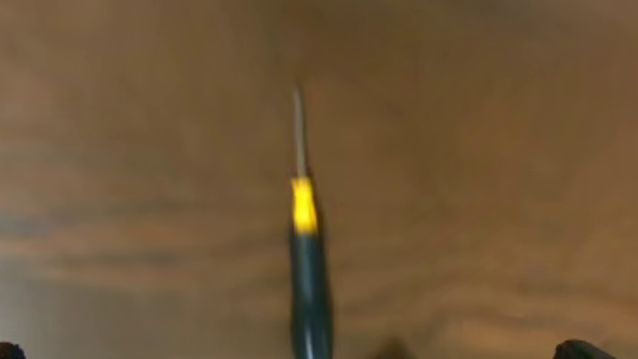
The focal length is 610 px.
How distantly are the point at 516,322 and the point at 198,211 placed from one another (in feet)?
0.67

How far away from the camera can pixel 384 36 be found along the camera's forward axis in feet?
1.12

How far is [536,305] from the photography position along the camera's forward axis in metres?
0.38

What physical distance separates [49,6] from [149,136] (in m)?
0.08

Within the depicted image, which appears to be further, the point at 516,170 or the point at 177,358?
the point at 516,170

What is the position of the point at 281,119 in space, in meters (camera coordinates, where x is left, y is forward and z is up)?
(0.020, 0.322, 0.032)

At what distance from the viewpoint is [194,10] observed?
305 mm

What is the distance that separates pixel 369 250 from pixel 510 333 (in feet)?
0.35

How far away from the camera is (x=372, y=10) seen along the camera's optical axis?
1.114ft

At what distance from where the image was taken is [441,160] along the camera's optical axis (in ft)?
1.17

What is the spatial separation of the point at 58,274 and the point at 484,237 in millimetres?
238

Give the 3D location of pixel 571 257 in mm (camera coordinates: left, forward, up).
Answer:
(-157, 388, -49)

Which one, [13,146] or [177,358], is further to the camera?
[177,358]

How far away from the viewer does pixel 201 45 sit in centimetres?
30.7

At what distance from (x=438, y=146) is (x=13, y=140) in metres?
0.23

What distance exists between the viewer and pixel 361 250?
33.9 cm

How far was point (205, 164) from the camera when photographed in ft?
1.01

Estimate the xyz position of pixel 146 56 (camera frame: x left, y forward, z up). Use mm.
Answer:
(87, 297, 62)

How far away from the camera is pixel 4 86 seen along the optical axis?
0.900 ft

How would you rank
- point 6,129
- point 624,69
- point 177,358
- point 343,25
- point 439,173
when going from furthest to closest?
point 624,69, point 439,173, point 343,25, point 177,358, point 6,129

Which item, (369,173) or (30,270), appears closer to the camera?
(30,270)

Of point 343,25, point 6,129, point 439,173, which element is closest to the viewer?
point 6,129
